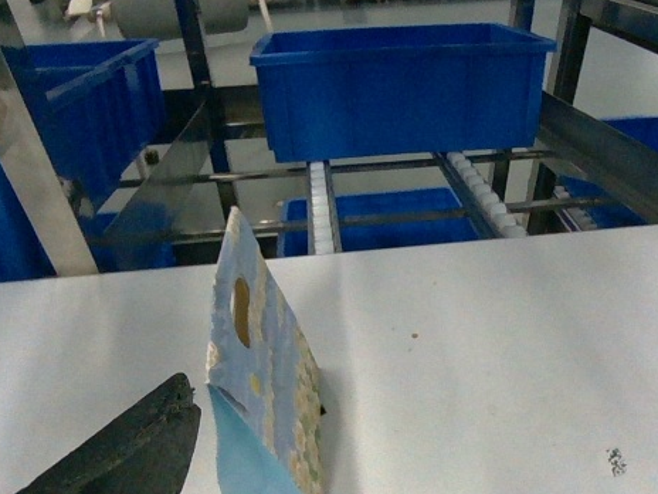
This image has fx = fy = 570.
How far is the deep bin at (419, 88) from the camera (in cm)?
88.5
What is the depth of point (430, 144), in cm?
92.5
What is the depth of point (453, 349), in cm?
44.0
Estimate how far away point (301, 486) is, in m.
0.306
